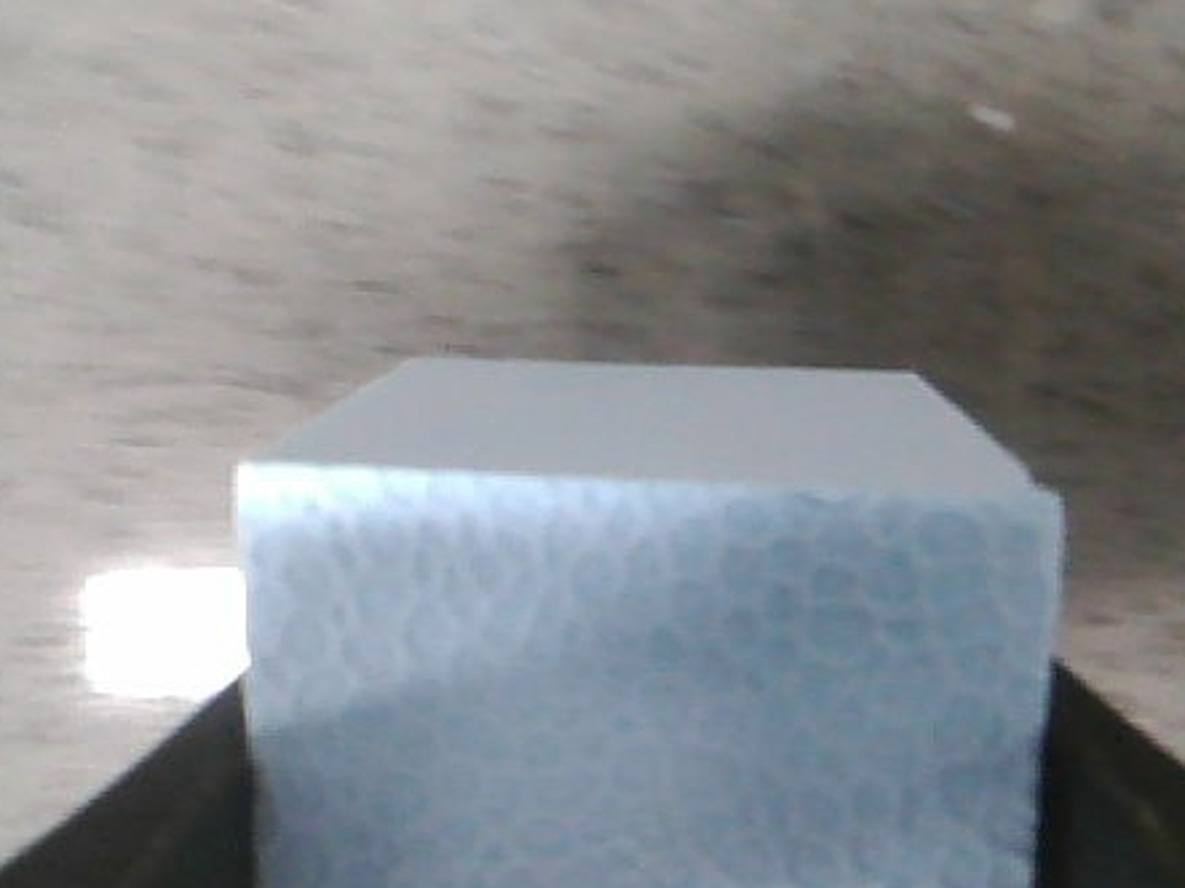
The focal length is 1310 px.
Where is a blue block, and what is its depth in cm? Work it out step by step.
Position in the image: (648, 683)
Endpoints: (247, 702), (1044, 702)
Size in pixels = 1044 − 247 = 797 px
Real size ≈ 5.6 cm
Depth = focal length × real size ÷ size in pixels = 1310 × 5.6 ÷ 797 = 9.2 cm
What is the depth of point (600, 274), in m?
0.186
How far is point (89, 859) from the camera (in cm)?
7.9
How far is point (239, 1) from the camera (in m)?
0.184
